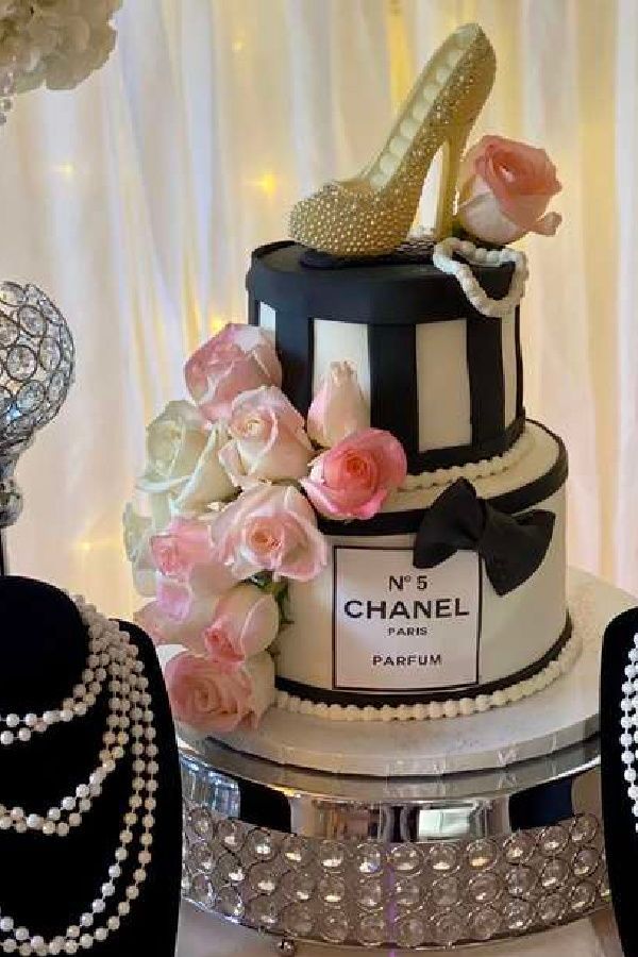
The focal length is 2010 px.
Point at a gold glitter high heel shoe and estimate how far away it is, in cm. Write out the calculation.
Location: (405, 157)
Endpoints: (333, 253), (490, 45)
Size in pixels = sqrt((490 - 333)^2 + (253 - 45)^2) = 261 px
Actual size: about 16.8 cm
Depth = focal length * actual size / size in pixels = 2010 * 16.8 / 261 = 129.4 cm
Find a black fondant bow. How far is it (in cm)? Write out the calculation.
Location: (484, 536)
Endpoints: (421, 521), (546, 551)
Size in pixels = sqrt((546 - 421)^2 + (551 - 521)^2) = 129 px
Actual size: about 8.0 cm
Depth = focal length * actual size / size in pixels = 2010 * 8.0 / 129 = 124.7 cm
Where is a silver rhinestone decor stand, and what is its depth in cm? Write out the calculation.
Location: (392, 850)
Endpoints: (185, 846), (603, 853)
Size in pixels = sqrt((603 - 185)^2 + (853 - 846)^2) = 418 px
Actual size: about 25.3 cm
Depth = focal length * actual size / size in pixels = 2010 * 25.3 / 418 = 121.7 cm
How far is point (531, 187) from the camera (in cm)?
129.9
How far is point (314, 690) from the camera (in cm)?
130.0
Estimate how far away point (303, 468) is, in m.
1.258
